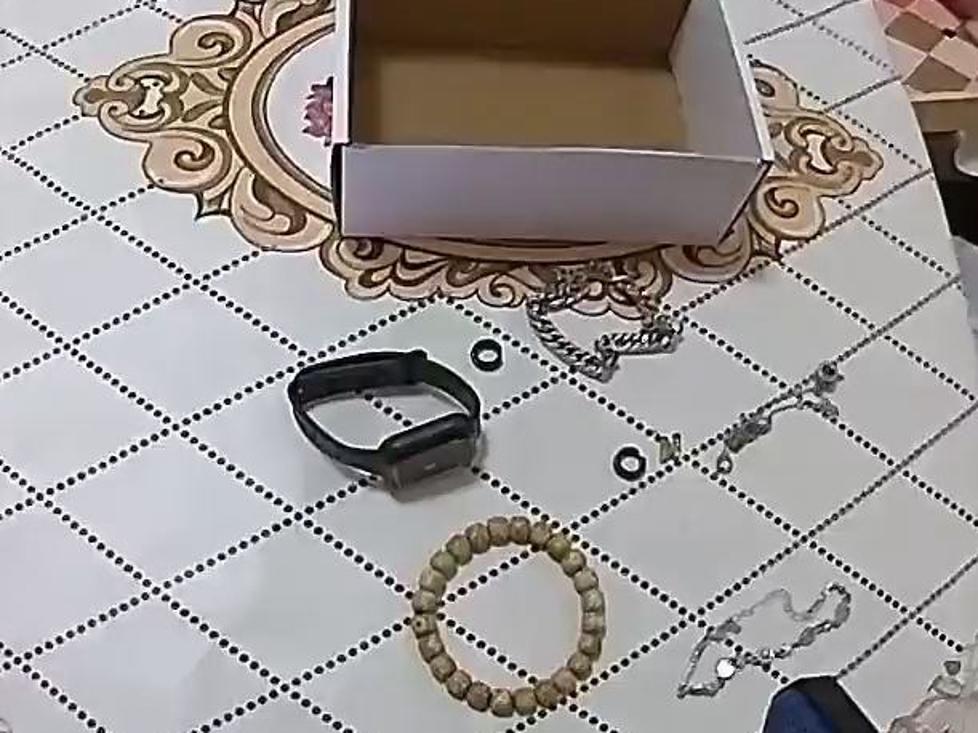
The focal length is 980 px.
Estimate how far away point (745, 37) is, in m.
0.487
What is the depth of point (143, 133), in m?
0.454
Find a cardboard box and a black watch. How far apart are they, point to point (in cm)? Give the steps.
Cardboard box: at (519, 93), depth: about 46.3 cm
Black watch: at (439, 447), depth: about 36.6 cm
Offset across the image: about 17.5 cm
Depth offset = 46.3 - 36.6 = 9.7 cm
Distance = sqrt(offset across the image^2 + depth offset^2) = sqrt(17.5^2 + 9.7^2) = 20.0 cm
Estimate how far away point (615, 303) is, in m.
0.422
